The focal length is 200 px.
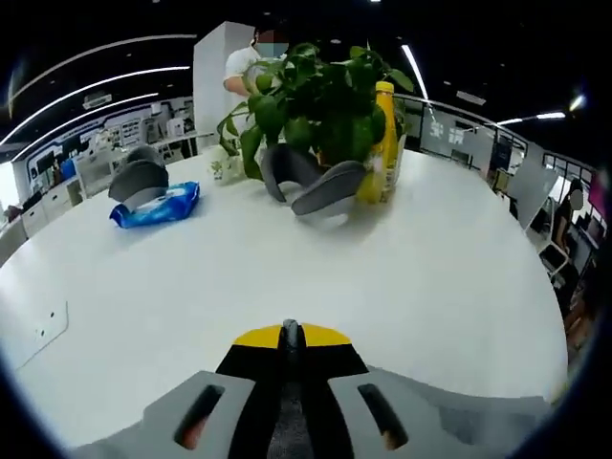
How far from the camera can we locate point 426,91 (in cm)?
399.9

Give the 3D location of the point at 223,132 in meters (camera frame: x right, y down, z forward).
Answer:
(-0.143, -0.189, 0.331)

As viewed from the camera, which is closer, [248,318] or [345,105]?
[248,318]

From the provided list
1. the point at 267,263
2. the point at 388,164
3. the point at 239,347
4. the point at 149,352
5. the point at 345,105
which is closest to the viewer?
the point at 239,347

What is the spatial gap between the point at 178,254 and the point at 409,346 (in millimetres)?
249

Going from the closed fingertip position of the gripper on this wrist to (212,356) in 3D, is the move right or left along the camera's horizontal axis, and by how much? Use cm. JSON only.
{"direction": "left", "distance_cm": 5.8}

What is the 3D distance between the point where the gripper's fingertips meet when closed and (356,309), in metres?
0.060

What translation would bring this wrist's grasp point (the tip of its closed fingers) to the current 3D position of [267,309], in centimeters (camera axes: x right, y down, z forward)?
(-2.3, 1.2, 3.1)

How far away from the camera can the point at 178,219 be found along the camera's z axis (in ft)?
0.893

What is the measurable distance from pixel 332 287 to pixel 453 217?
1.022 ft

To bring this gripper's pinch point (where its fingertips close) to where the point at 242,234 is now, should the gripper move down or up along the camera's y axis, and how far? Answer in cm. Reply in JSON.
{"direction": "up", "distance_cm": 4.8}

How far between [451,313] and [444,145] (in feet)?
22.508

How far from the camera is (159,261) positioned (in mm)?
194

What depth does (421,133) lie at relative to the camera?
16.456 feet

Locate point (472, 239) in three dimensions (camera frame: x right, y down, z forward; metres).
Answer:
(0.291, 0.011, 0.245)

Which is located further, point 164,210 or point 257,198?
point 257,198

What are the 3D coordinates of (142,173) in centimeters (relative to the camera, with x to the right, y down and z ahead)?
(-22.3, -8.4, 21.6)

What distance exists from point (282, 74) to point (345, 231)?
30.1 cm

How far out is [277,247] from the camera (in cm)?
22.6

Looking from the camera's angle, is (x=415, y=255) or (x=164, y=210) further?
(x=164, y=210)

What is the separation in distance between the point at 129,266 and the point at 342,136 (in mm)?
330

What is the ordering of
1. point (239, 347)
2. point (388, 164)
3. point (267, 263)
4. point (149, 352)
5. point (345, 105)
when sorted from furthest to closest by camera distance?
point (388, 164) > point (345, 105) > point (267, 263) > point (149, 352) > point (239, 347)

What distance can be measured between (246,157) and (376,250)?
0.248 metres

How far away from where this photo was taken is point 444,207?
34.7 cm

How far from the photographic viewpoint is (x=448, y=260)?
204 mm

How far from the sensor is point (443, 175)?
618mm

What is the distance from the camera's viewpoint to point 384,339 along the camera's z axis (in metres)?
0.129
